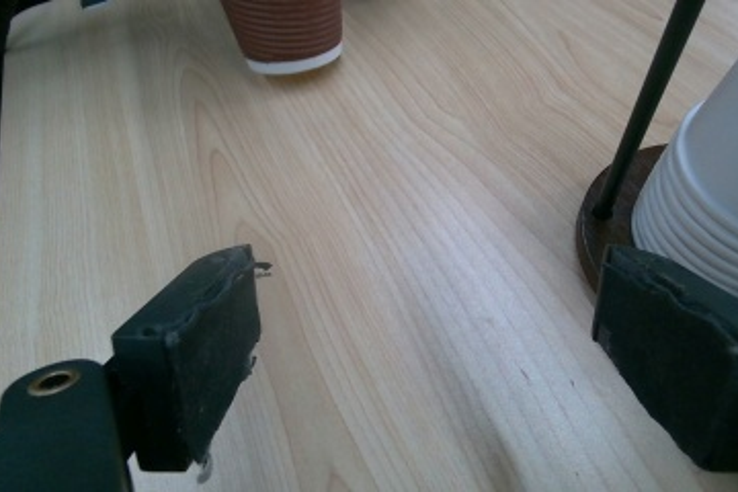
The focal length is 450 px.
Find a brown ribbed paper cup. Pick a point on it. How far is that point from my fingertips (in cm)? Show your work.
Where the fingertips would meet: pixel (425, 271), depth ≈ 11.2 cm
Brown ribbed paper cup: pixel (288, 29), depth ≈ 24.5 cm
Forward = object depth - fingertip depth = 24.5 - 11.2 = 13.3 cm
Right of the fingertips ≈ -6.5 cm
Down from the fingertips ≈ -12.6 cm
Straight-line distance = √(forward² + right² + down²) = √(13.3² + (-6.5)² + (-12.6)²) = 19.4 cm
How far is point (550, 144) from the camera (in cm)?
23.1
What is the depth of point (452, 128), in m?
0.245
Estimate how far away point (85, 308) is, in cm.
20.9
